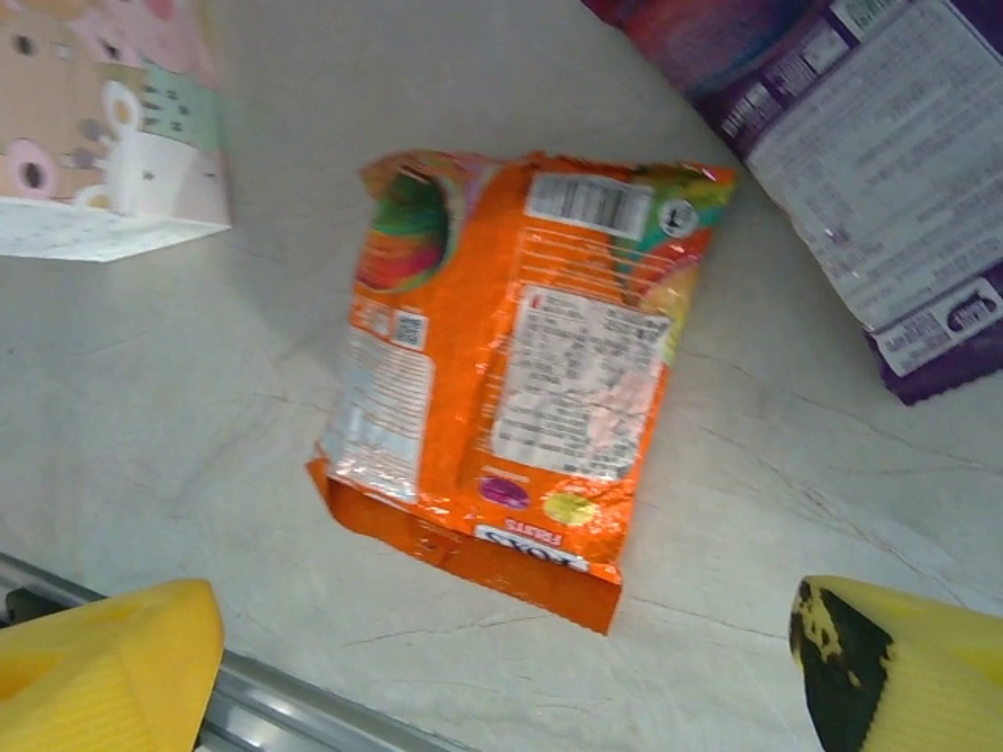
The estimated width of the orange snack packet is 4.4in.
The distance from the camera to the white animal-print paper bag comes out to 9.7in.
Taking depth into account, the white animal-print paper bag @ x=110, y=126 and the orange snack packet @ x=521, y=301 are 7.3in apart.
